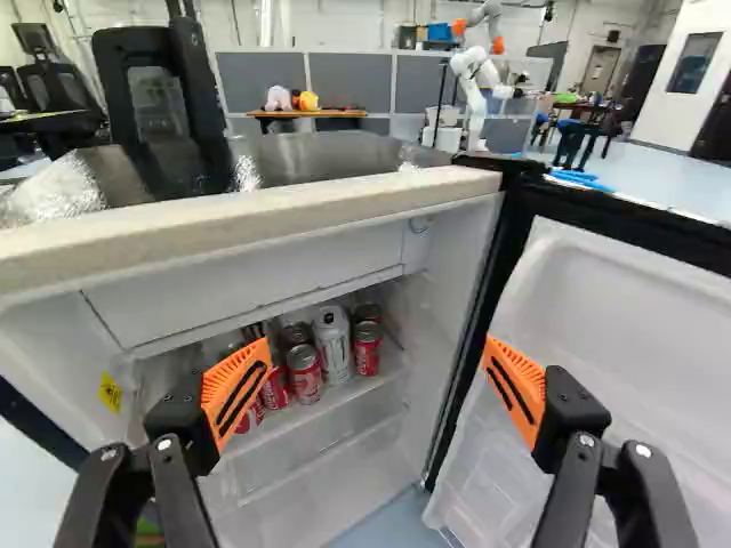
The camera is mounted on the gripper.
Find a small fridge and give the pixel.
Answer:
column 240, row 232
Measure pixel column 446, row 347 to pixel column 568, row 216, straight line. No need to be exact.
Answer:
272 mm
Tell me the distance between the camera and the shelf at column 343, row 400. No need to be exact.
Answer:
492 mm
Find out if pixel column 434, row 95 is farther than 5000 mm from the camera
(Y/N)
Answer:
N
